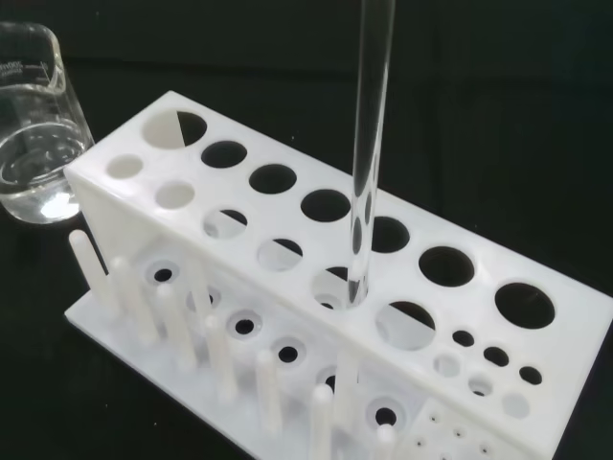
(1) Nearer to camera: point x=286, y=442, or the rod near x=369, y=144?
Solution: the rod near x=369, y=144
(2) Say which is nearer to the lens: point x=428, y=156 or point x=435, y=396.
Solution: point x=435, y=396
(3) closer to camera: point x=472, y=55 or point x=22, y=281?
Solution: point x=22, y=281
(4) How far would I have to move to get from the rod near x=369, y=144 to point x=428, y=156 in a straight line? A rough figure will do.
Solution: 0.23 metres
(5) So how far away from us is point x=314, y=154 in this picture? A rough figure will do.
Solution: 0.40 metres
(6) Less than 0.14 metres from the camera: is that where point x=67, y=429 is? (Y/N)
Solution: N
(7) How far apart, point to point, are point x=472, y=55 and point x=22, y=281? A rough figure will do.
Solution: 0.37 metres
